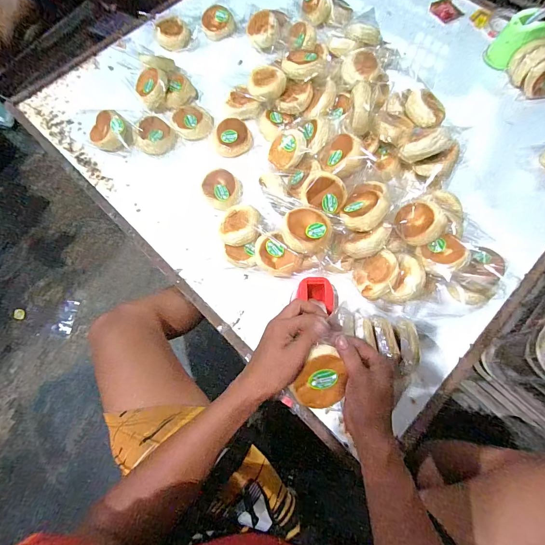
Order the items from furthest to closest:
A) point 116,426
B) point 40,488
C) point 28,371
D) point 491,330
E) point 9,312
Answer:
point 9,312, point 28,371, point 40,488, point 491,330, point 116,426

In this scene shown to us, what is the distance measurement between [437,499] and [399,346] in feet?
0.731

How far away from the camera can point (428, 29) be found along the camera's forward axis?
0.931 meters

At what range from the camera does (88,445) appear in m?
0.830

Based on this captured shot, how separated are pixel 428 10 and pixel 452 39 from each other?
122 mm

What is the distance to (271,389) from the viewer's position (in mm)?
363

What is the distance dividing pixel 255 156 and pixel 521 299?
2.121 feet

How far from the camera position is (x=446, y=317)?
63.9 centimetres

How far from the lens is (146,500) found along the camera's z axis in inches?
13.15

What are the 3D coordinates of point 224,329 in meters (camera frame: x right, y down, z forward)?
(-0.095, 0.113, 0.618)

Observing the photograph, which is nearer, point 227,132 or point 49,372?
point 227,132

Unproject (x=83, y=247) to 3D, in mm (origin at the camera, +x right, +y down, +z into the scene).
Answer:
(-614, -82, 988)

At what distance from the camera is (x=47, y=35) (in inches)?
40.67

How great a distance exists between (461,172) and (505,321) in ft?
1.168

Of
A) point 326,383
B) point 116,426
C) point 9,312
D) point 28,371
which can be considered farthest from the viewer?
point 9,312

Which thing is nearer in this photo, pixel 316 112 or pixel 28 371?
pixel 316 112

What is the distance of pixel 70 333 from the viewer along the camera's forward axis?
0.898 meters

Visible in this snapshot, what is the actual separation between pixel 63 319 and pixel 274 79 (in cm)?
88.2

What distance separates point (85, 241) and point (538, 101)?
4.452ft

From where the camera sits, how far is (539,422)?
0.617 metres

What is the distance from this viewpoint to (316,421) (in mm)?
574

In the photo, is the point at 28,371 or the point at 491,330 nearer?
the point at 491,330

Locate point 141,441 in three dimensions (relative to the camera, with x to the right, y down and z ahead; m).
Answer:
(-0.196, 0.251, 0.460)
